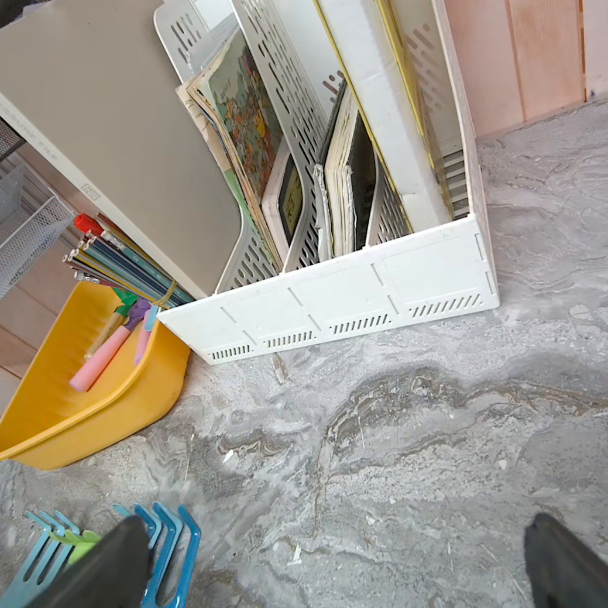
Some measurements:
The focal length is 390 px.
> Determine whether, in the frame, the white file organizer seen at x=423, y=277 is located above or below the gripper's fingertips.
above
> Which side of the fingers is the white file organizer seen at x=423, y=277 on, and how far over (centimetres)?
6.5 right
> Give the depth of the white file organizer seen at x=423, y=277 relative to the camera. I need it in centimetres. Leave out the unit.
31.9
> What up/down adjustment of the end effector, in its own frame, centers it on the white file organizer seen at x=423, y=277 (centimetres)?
2.9 down
